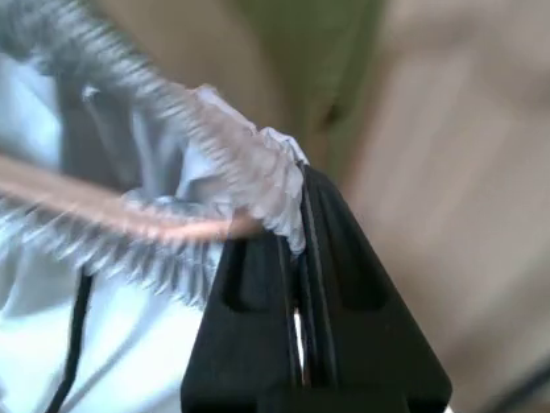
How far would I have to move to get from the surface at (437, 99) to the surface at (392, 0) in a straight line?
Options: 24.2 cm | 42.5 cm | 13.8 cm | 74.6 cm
13.8 cm
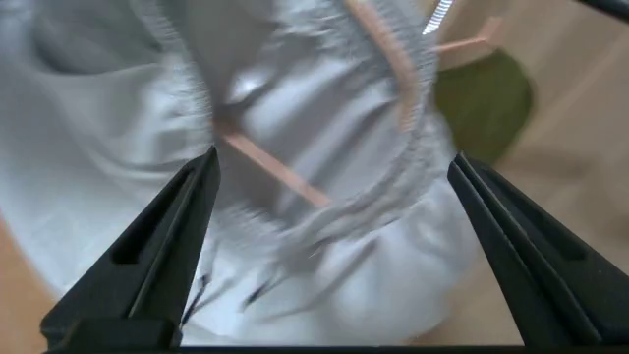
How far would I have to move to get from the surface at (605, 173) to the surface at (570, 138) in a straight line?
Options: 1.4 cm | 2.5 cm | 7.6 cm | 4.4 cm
7.6 cm
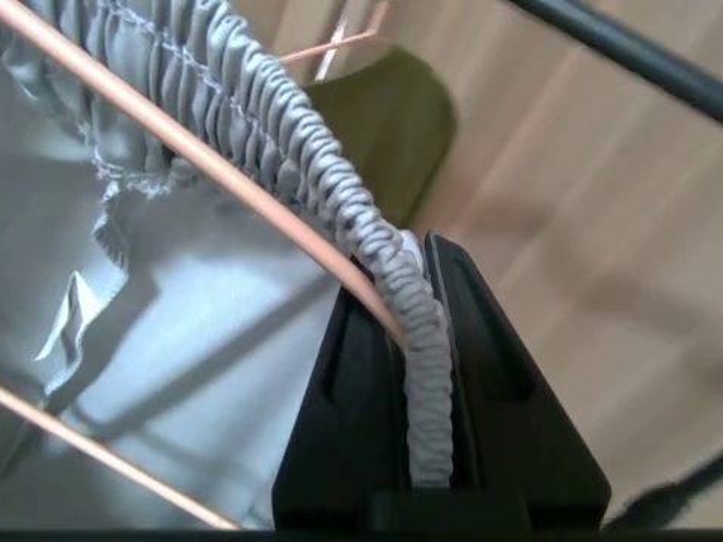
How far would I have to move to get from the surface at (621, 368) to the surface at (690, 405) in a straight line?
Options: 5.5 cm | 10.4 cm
10.4 cm
